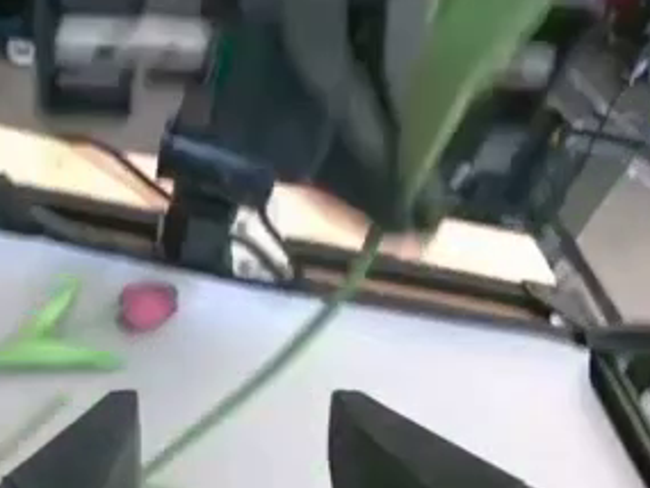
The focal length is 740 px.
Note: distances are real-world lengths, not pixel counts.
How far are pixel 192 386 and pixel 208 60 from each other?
0.33 m

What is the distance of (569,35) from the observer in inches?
10.85

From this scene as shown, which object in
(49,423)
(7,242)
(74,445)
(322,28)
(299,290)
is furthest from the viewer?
(299,290)

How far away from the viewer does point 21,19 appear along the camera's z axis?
238.4cm

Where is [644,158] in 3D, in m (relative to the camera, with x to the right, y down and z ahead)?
(1.350, -0.362, 3.587)

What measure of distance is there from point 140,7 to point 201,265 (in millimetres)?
387

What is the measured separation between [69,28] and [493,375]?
50.2cm

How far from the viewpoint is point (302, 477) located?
0.49m

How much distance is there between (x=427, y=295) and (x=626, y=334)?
17.3cm

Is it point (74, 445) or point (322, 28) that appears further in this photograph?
point (322, 28)

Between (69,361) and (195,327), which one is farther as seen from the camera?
(195,327)

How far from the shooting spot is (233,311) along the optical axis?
1.911 feet

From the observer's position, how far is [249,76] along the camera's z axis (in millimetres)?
222

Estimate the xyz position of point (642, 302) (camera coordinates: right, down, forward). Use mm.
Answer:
(992, 195, 2619)

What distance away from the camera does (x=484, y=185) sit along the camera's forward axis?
2.34 meters

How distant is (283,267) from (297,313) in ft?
0.14

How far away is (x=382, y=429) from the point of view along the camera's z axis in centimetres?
9.2

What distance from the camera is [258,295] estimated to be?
1.987 feet

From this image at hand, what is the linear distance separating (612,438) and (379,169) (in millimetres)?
510

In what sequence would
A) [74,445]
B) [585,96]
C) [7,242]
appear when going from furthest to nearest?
[585,96] > [7,242] > [74,445]

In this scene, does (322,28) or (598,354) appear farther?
(598,354)

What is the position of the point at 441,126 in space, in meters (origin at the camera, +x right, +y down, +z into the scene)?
(0.026, -0.027, 0.183)

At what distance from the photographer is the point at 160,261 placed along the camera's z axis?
58.7cm
